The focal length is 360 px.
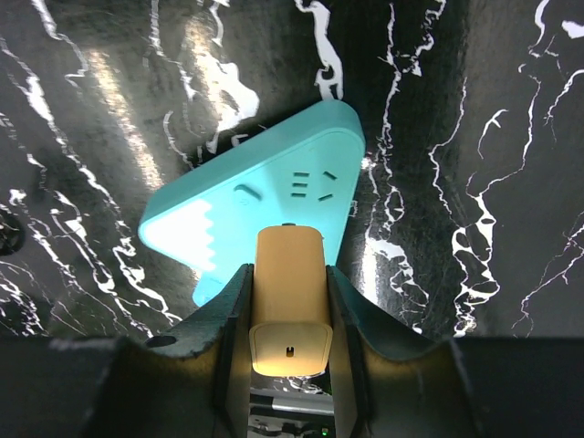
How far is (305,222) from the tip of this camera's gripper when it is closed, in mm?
53

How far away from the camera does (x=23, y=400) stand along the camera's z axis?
0.035m

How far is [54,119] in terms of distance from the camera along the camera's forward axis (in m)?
0.223

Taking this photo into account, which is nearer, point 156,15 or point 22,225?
point 156,15

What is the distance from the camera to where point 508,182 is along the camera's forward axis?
0.197 meters

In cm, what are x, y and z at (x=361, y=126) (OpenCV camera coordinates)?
(3.5, -5.2, 19.1)

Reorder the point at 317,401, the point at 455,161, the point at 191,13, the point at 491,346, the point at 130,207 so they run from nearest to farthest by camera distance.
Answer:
1. the point at 491,346
2. the point at 191,13
3. the point at 455,161
4. the point at 130,207
5. the point at 317,401

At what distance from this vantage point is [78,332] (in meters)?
0.413

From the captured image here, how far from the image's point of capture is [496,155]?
189 mm

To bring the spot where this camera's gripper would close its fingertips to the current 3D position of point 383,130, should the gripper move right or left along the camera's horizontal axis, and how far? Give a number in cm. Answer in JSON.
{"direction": "right", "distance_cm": 4.9}

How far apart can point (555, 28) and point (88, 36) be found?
22.2cm

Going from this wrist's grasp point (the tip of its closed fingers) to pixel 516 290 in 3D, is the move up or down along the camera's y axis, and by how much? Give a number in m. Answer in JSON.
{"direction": "down", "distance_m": 0.028}

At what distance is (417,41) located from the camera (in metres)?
0.161

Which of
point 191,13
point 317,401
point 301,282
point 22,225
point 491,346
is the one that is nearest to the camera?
point 491,346

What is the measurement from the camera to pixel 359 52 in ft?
0.551

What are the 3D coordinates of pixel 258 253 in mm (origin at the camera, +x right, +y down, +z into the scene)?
(-14, 11, 133)

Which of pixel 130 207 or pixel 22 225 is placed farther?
pixel 22 225

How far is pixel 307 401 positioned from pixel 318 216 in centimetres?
32.9

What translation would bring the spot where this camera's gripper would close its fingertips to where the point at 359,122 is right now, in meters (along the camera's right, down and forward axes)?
(0.033, -0.069, 0.026)

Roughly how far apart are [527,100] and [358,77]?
0.081 meters

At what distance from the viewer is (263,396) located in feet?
1.480

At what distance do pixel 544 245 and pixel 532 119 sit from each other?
0.089 meters

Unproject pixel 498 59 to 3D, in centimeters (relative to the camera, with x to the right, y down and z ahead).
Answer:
(9.2, -7.4, 16.0)

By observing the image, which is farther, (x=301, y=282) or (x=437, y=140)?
(x=437, y=140)

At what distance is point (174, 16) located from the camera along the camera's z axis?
0.172 metres

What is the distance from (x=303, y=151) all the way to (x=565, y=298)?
21.8 centimetres

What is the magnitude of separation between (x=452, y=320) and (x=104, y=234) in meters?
0.288
